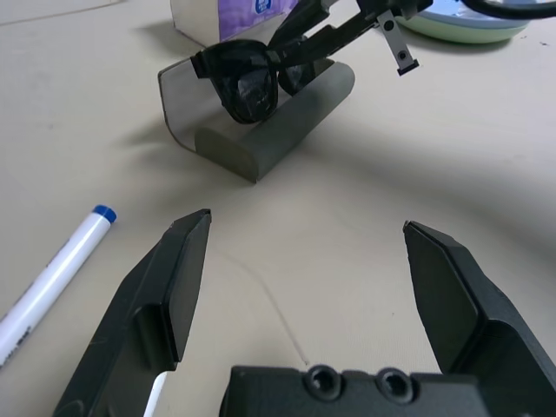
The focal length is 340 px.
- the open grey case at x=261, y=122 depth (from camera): 25.0 cm
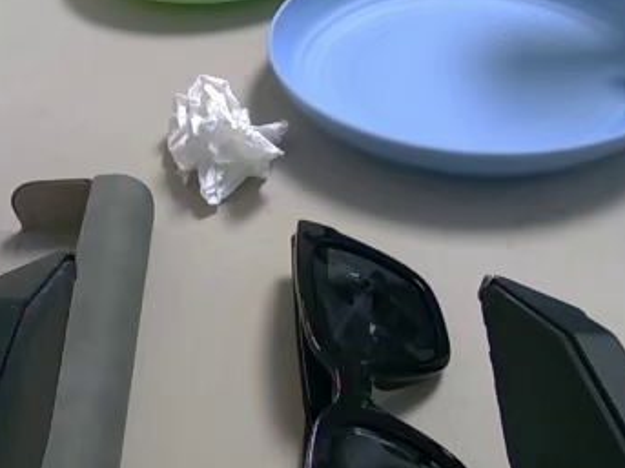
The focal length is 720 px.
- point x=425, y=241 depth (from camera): 29.3 cm
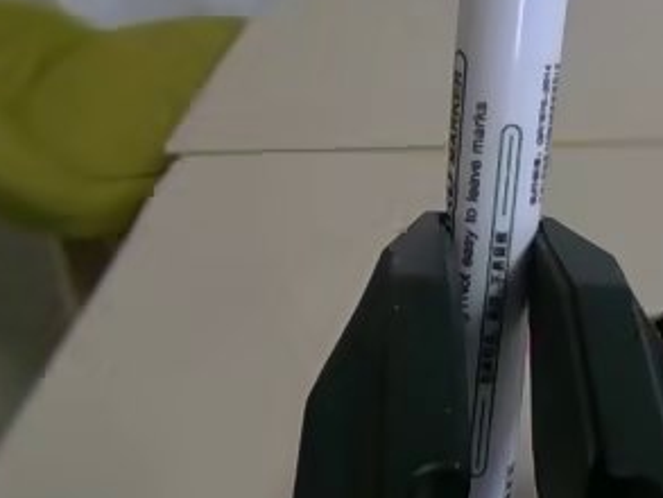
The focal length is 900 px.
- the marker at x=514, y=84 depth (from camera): 11.1 cm
